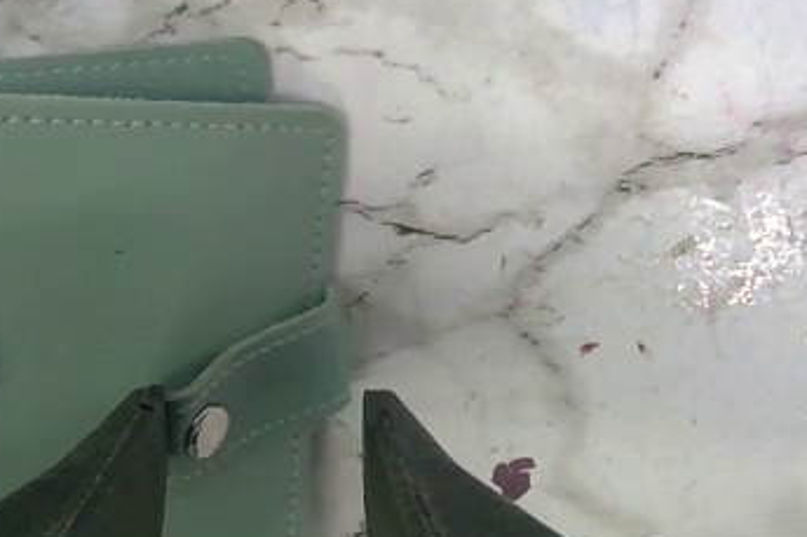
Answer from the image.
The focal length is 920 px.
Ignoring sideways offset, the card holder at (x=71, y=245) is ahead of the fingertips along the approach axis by 15 mm.
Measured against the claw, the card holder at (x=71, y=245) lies left.
